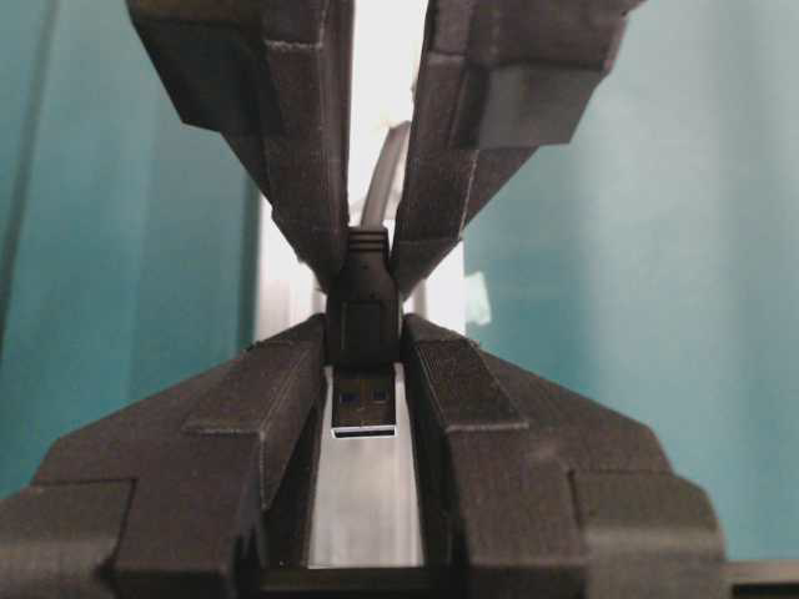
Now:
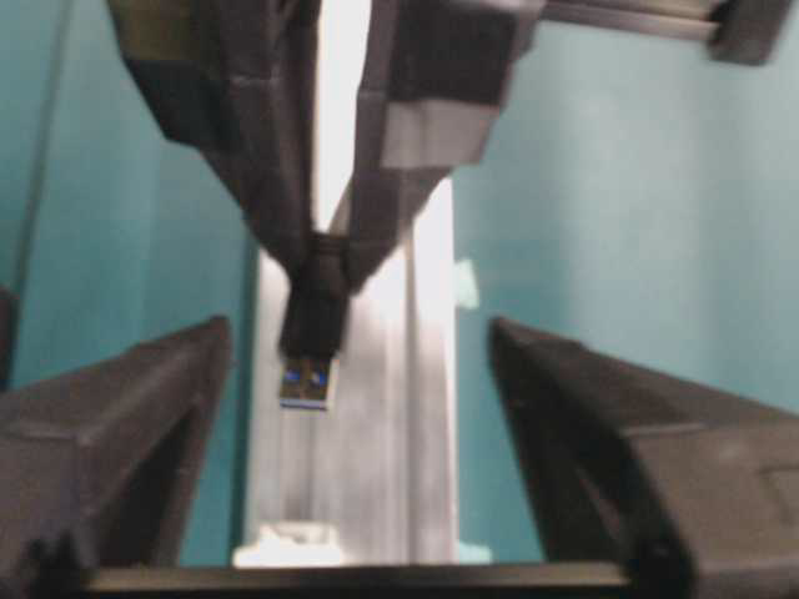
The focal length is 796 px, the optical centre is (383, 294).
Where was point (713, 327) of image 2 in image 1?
[741, 343]
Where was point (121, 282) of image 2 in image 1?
[112, 295]
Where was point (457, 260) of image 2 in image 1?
[468, 273]
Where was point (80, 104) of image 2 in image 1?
[68, 104]
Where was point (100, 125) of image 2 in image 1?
[89, 127]
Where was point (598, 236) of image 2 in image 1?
[618, 245]
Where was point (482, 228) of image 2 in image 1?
[495, 237]
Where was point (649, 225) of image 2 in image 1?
[673, 233]
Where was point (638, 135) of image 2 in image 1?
[660, 136]
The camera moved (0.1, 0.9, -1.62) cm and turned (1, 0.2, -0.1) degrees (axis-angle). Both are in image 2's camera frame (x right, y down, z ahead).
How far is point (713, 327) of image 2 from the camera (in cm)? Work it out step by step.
Same point in image 1: (741, 343)
Lens distortion: small
With the camera's turn undone = (741, 343) rotated by (-1, -0.2, 0.1) degrees = (738, 357)
Shift in y = 357 - 327 = 30 px
Pixels from centre = 357 - 294 = 63 px
Depth = (focal length * move down - pixels from centre * move ahead) / shift = (796 * 0.9 - 63 * (-1.62)) / 30 = (716.4 - (-102.06)) / 30 = 818.46 / 30 = 27.3 cm
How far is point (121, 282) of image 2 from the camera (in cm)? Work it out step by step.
Same point in image 1: (112, 295)
Lens distortion: small
With the camera's turn undone = (112, 295) rotated by (-1, -0.2, 0.1) degrees = (109, 308)
Shift in y = 308 - 282 = 26 px
Pixels from centre = 308 - 294 = 14 px
Depth = (focal length * move down - pixels from centre * move ahead) / shift = (796 * 0.9 - 14 * (-1.62)) / 26 = (716.4 - (-22.68)) / 26 = 739.08 / 26 = 28.4 cm
